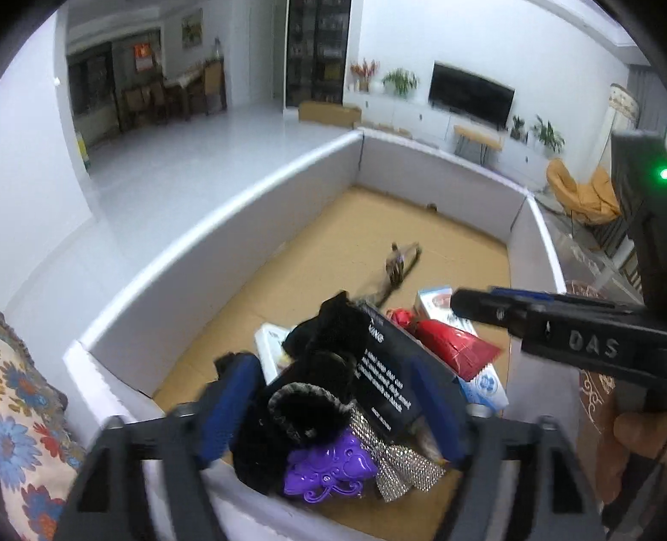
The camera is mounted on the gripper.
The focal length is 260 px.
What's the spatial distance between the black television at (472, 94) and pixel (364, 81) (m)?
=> 1.21m
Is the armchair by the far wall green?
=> No, the armchair is orange-tan.
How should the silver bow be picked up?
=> Gently pinch its middle knot.
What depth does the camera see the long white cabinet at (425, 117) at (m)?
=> 2.36m
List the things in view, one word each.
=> Box, bow, television, plants, cabinet, armchair, cushion, gripper, chairs, table
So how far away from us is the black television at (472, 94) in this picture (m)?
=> 2.03m
